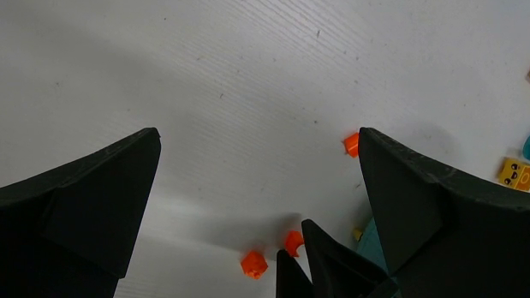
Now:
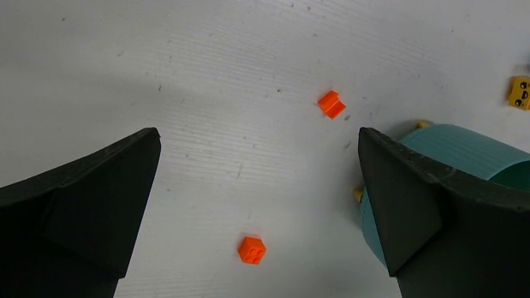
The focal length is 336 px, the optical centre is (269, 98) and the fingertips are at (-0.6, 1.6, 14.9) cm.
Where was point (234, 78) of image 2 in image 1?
[283, 102]
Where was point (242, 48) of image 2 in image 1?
[297, 78]
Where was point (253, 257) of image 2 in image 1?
[254, 271]
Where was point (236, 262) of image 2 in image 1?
[238, 274]
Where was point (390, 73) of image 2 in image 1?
[407, 129]
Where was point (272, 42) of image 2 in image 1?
[321, 79]
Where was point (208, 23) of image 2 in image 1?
[276, 50]
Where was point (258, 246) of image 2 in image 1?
[260, 261]
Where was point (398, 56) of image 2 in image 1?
[417, 115]
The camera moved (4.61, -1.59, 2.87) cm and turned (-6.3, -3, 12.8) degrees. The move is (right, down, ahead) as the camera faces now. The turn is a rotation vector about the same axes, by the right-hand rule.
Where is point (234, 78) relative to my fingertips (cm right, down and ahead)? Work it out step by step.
Match in image 1: (283, 102)
Lens distortion: small
Without the rotation = (283, 102) rotated by (6.3, 3, -12.8) degrees = (297, 60)
Shift in x = 297 - 234 = 63 px
Pixels from centre = 297 - 269 = 28 px
Depth = (focal length × move right - pixels from centre × move ahead) / shift = (336 × 4.61 - 28 × 2.87) / 63 = (1548.96 - 80.36) / 63 = 1468.6 / 63 = 23.3 cm
Right of the camera = (x - centre x) × depth / focal length = (234 - 269) × 23.3 / 336 = -2.4 cm
Down from the camera = (y - centre y) × depth / focal length = (78 - 98) × 23.3 / 336 = -1.4 cm
Offset = (right, down, depth) - fingertips = (-2.4, -1.4, 23.3) - (-0.6, 1.6, 14.9) = (-1.8, -3.0, 8.4) cm
Is that point where the fingertips would close? no
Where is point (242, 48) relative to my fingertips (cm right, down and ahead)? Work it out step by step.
Match in image 1: (297, 78)
Lens distortion: small
Without the rotation = (297, 78) rotated by (6.3, 3, -12.8) degrees = (306, 33)
Shift in x = 306 - 242 = 64 px
Pixels from centre = 306 - 269 = 37 px
Depth = (focal length × move right - pixels from centre × move ahead) / shift = (336 × 4.61 - 37 × 2.87) / 64 = (1548.96 - 106.19) / 64 = 1442.77 / 64 = 22.5 cm
Right of the camera = (x - centre x) × depth / focal length = (242 - 269) × 22.5 / 336 = -1.8 cm
Down from the camera = (y - centre y) × depth / focal length = (48 - 98) × 22.5 / 336 = -3.3 cm
Offset = (right, down, depth) - fingertips = (-1.8, -3.3, 22.5) - (-0.6, 1.6, 14.9) = (-1.2, -4.9, 7.6) cm
Is that point where the fingertips would close? no
